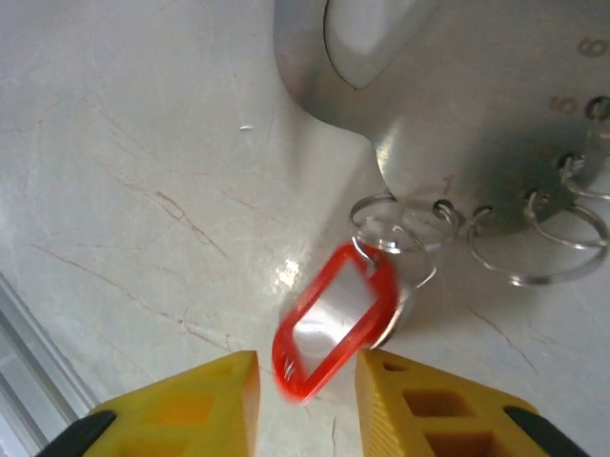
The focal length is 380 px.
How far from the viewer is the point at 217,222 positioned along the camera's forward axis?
112mm

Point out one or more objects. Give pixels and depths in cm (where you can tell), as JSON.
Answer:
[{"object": "grey keyring", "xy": [539, 279]}, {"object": "red key", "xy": [334, 319], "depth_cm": 9.6}]

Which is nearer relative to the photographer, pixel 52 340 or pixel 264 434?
pixel 264 434

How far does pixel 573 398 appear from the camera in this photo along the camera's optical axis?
7.9 cm

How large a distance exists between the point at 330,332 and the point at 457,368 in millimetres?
31

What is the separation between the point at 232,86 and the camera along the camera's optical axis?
4.08 inches

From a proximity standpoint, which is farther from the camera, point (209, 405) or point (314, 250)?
point (314, 250)

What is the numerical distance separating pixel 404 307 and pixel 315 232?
0.029 m

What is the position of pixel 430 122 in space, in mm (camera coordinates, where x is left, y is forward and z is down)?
(-29, 83, -24)

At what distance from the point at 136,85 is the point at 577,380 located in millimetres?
141

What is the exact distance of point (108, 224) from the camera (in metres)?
0.133

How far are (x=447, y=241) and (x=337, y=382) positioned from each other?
0.049 metres

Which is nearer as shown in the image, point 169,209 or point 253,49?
point 253,49

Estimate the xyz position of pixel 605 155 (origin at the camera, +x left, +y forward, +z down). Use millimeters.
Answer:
(-58, 71, -14)

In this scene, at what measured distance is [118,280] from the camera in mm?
135

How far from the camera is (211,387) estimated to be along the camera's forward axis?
0.072 m

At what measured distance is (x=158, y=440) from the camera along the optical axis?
5.9 cm

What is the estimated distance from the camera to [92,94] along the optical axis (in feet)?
0.418
